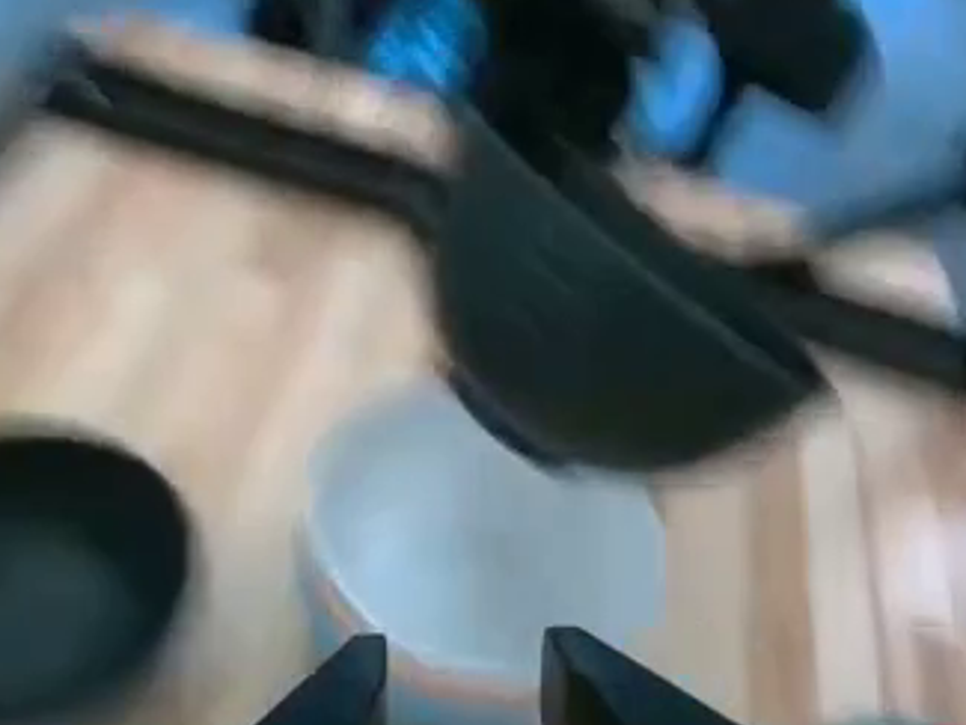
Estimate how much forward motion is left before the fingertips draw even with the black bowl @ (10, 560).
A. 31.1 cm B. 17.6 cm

A

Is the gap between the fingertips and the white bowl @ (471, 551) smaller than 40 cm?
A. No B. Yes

B

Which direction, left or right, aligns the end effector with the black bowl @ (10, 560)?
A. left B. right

A

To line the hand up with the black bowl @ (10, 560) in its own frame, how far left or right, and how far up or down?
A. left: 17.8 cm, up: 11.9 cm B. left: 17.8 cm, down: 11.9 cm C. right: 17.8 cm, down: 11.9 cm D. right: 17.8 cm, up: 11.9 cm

B

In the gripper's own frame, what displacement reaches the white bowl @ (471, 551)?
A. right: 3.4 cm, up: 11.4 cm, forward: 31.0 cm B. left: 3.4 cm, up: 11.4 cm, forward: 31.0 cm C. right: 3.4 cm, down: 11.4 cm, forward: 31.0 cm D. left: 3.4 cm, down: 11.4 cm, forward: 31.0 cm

C

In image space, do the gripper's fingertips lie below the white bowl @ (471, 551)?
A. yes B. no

A

